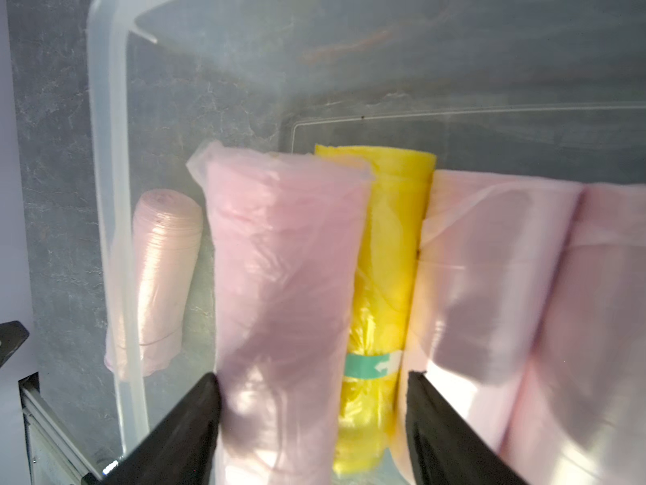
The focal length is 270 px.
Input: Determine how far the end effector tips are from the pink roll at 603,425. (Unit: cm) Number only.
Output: 8.7
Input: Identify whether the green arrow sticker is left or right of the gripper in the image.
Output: right
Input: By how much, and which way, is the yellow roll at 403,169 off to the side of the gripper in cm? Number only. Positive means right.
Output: +3.4
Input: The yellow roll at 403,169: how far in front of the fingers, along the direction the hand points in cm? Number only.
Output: 3.6
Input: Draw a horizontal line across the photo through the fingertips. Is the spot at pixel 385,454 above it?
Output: no
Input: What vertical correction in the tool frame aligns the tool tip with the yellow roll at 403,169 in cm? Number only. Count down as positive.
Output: -6.4
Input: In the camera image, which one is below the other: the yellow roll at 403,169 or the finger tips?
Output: the finger tips
